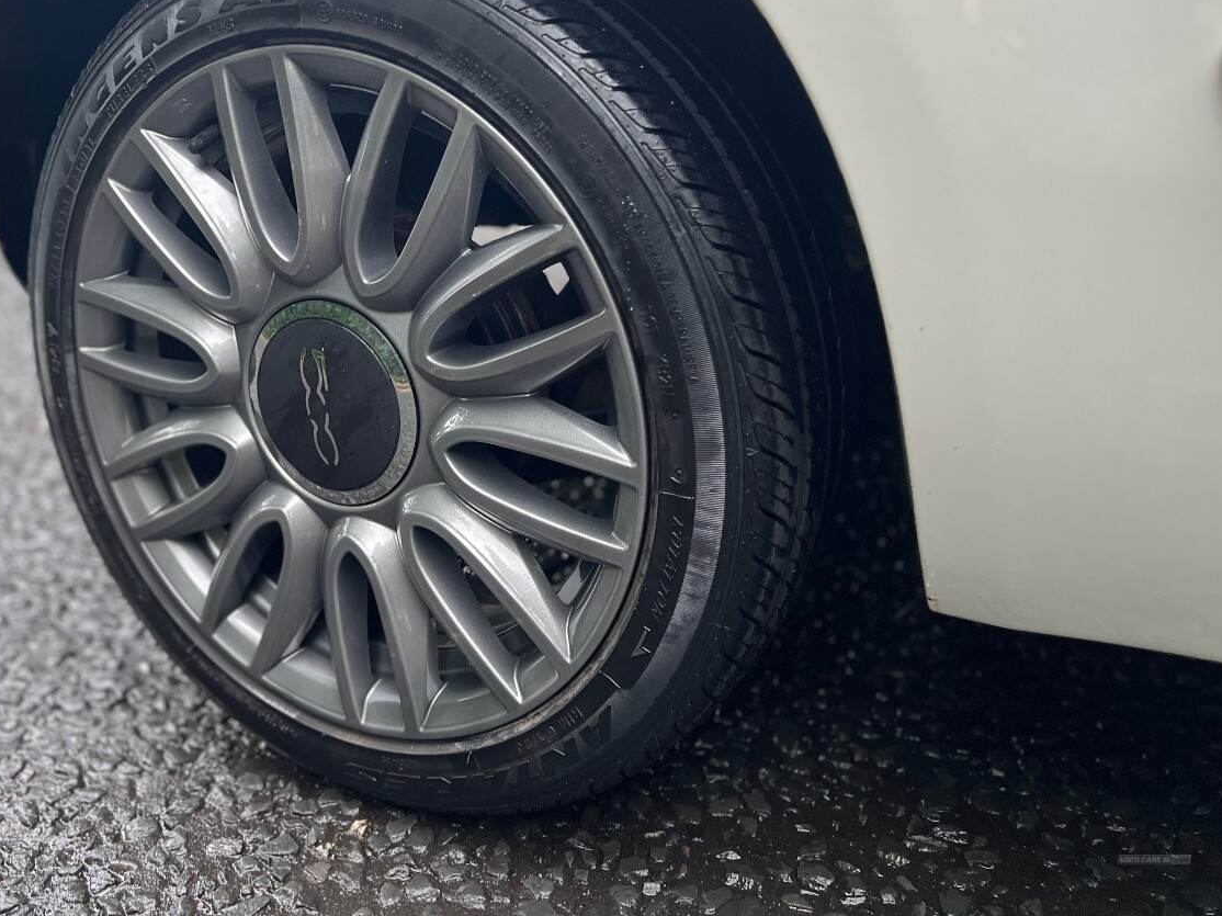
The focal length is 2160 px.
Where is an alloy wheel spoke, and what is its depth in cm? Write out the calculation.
Position in the image: (308, 166)
Edge pixels: (273, 54), (313, 281)
Size in the image = √((313 − 273)² + (281 − 54)²) = 230 px
Physical size ≈ 14.1 cm
Depth = focal length × physical size / size in the image = 2160 × 14.1 / 230 = 132.4 cm
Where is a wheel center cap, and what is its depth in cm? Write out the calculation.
Position in the image: (334, 402)
Edge pixels: (292, 304), (374, 499)
Size in the image = √((374 − 292)² + (499 − 304)²) = 212 px
Physical size ≈ 13.1 cm
Depth = focal length × physical size / size in the image = 2160 × 13.1 / 212 = 133.5 cm
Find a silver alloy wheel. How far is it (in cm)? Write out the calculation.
Position in the image: (370, 416)
Edge pixels: (218, 65), (497, 724)
Size in the image = √((497 − 218)² + (724 − 65)²) = 716 px
Physical size ≈ 44.2 cm
Depth = focal length × physical size / size in the image = 2160 × 44.2 / 716 = 133.3 cm
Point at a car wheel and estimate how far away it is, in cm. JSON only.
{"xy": [428, 360], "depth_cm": 128.9}
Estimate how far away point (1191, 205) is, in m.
1.07
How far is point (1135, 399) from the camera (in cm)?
110.0
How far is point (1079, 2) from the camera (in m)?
1.07
